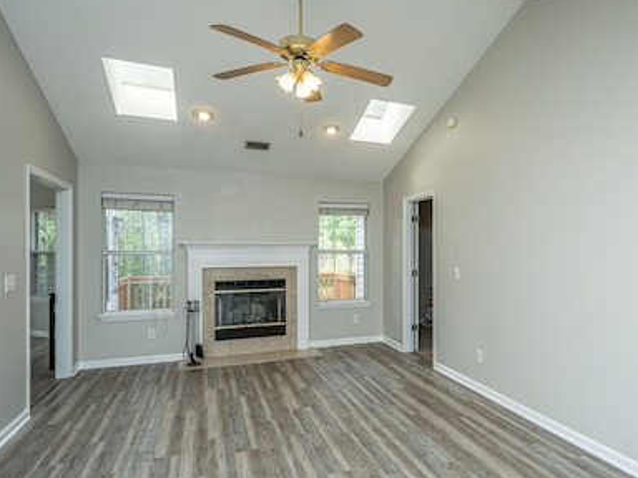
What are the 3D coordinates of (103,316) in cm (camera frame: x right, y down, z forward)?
(-244, 93, 549)

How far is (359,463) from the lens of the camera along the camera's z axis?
2.74 meters

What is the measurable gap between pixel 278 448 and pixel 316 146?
3.52m

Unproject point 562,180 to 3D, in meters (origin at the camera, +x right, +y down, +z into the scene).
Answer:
(1.84, -0.45, 2.93)

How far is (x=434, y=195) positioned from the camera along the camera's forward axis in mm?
4832

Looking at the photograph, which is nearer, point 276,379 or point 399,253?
point 276,379

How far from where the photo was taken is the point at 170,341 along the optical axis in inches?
223

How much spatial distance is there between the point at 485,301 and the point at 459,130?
1829mm

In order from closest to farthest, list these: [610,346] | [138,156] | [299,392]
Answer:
[610,346] → [299,392] → [138,156]

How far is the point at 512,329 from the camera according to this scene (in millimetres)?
3444

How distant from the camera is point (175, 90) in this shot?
14.5ft

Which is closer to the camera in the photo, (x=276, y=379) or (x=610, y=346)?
(x=610, y=346)

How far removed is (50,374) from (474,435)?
4671mm

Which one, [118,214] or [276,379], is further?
[118,214]

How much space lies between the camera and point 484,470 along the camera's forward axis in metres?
2.52

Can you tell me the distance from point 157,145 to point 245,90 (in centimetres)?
144

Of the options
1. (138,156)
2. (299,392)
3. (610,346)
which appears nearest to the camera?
(610,346)

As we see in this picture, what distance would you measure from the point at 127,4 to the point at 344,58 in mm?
1676

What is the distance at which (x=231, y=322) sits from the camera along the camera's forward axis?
5889 millimetres

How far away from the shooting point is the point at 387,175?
20.2 feet

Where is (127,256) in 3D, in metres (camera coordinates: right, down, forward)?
(-2.26, 0.23, 5.69)

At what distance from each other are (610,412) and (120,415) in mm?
3846

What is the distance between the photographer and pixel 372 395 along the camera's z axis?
400 cm
